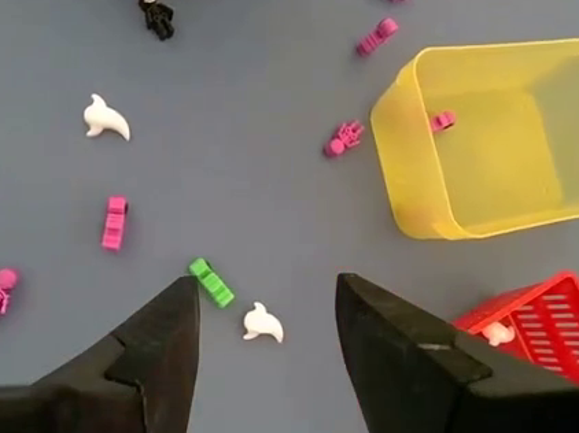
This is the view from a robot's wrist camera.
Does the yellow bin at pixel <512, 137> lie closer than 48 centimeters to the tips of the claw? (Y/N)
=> Y.
